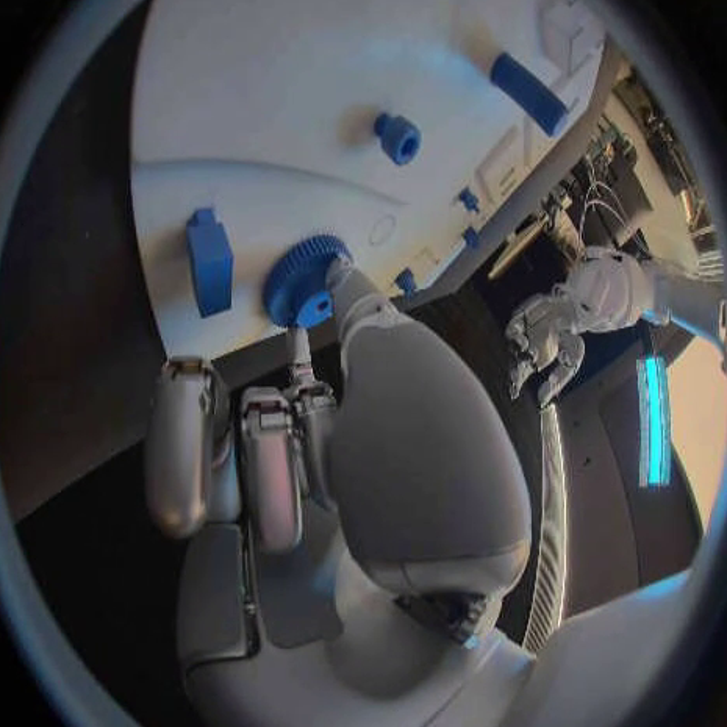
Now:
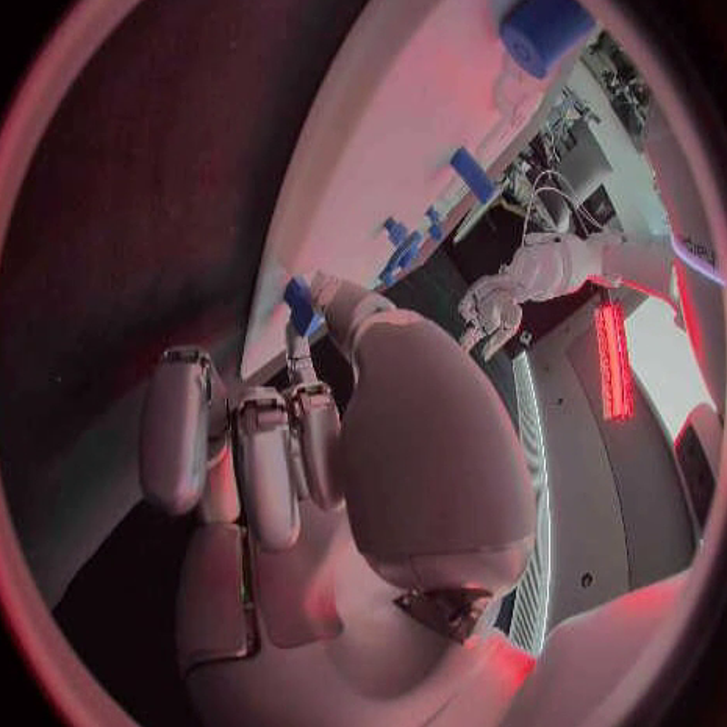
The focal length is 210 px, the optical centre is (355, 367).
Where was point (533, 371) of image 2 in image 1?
[561, 425]
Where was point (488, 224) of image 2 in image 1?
[525, 264]
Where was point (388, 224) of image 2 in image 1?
[387, 124]
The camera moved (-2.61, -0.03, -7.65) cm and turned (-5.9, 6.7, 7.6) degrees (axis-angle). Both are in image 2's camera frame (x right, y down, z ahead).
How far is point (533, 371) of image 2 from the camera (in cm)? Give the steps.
In image 1: (561, 425)
Lens distortion: too large to triangulate
Depth ≈ 189.9 cm
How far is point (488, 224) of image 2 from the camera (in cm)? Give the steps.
In image 1: (525, 264)
Lens distortion: too large to triangulate
Depth ≈ 189.8 cm
